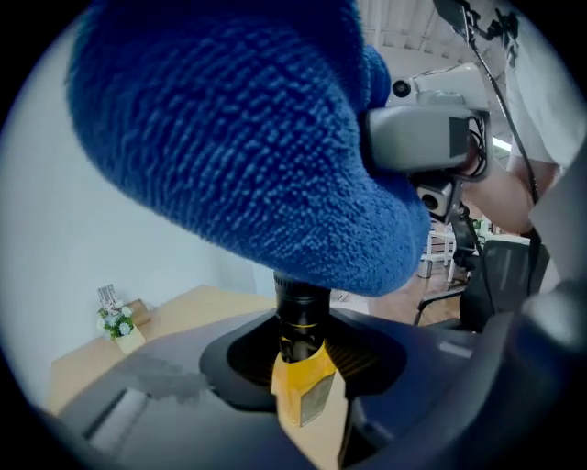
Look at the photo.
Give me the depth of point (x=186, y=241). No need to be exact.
748 mm
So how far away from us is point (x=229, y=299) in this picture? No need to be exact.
631 mm
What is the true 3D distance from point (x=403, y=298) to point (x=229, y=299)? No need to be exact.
2160 mm
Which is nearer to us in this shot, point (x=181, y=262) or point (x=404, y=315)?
point (x=181, y=262)
